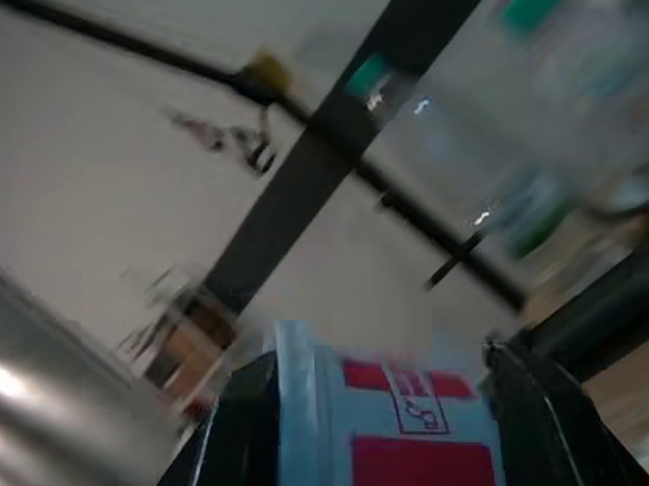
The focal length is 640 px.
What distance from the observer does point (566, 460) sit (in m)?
0.07

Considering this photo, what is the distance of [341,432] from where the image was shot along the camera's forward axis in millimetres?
88

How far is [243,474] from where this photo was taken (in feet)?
0.24

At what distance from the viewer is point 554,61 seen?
0.900 feet

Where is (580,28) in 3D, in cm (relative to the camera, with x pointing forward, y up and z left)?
(26.0, 8.9, -10.7)

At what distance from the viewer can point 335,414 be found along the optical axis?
0.09m

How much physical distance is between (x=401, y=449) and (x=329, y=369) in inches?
0.64

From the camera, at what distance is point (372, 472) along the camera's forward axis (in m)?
0.09

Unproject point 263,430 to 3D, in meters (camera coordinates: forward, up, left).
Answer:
(0.084, -0.026, 0.008)

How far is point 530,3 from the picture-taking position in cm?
26.8

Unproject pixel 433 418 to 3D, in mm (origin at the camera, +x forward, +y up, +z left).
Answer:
(97, -28, -17)

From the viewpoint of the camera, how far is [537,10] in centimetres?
26.7

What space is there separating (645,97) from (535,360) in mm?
205

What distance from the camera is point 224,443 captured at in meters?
0.08
